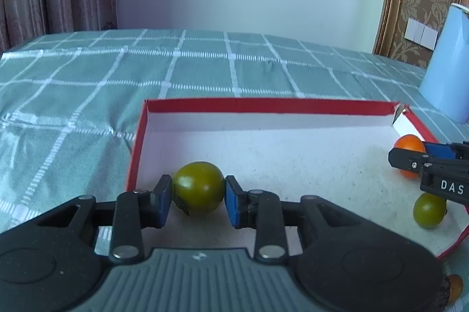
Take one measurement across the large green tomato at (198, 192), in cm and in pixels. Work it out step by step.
True size ≈ 3.1 cm
Opposite edges: (198, 161), (198, 213)
Size in pixels = 213 − 161 = 52 px
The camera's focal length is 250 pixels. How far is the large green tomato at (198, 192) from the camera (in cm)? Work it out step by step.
Distance = focal length × true size ÷ size in pixels = 250 × 3.1 ÷ 52 = 14.9 cm
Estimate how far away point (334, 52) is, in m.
0.50
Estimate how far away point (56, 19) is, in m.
0.77
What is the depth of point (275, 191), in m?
0.18
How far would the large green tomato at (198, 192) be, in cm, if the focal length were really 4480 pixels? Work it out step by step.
Distance = focal length × true size ÷ size in pixels = 4480 × 3.1 ÷ 52 = 267.1 cm
